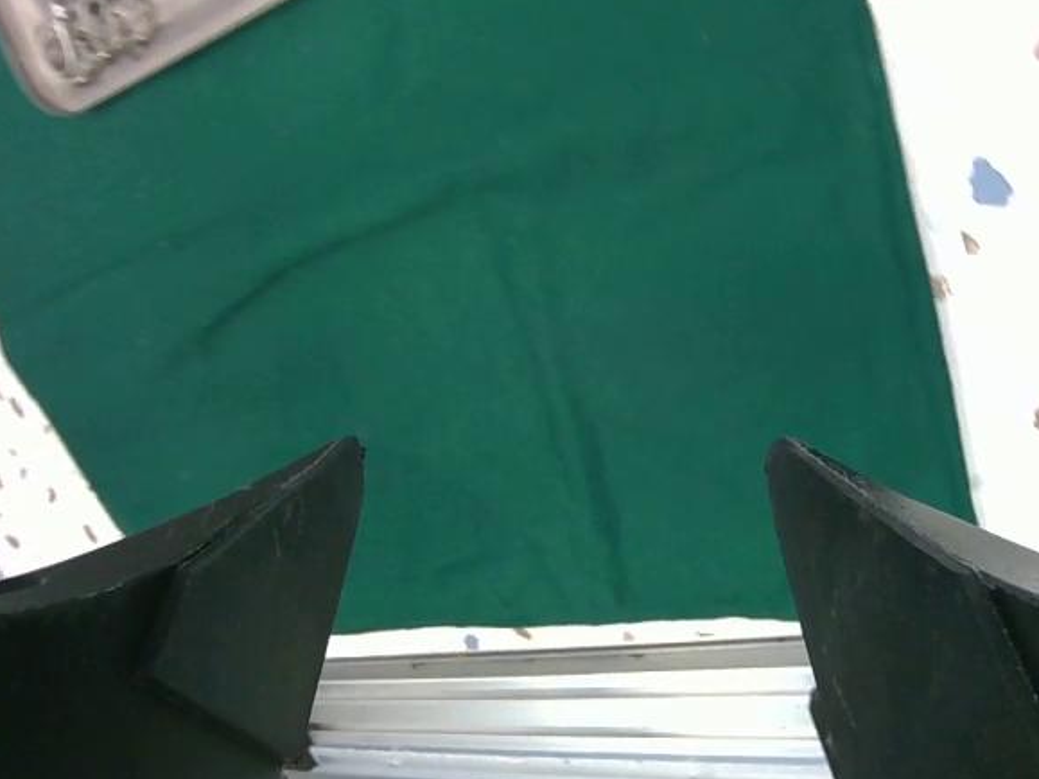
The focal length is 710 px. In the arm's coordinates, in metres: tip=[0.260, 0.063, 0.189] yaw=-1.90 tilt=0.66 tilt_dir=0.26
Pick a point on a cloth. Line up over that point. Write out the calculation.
Cloth: at (533, 210)
Where the gripper would land: (732, 278)
Offset right in the picture ≈ -0.094 m
Offset up in the picture ≈ 0.024 m
Picture right, in the arm's axes = (cos(yaw), sin(yaw)) = (cos(-1.90), sin(-1.90)) = (-0.323, -0.946)
Picture up, in the arm's axes = (-sin(yaw), cos(yaw)) = (0.946, -0.323)
Move = offset right × picture right + offset up × picture up = -0.094 × (-0.323, -0.946) + 0.024 × (0.946, -0.323) = (0.053, 0.081) m
New position = tip + move = (0.260, 0.063) + (0.053, 0.081) = (0.313, 0.144) m
Length of the move = √(0.053² + 0.081²) = 0.097 m
Already lined up (within 0.02 m)? 0.097 ≥ 0.02, so no
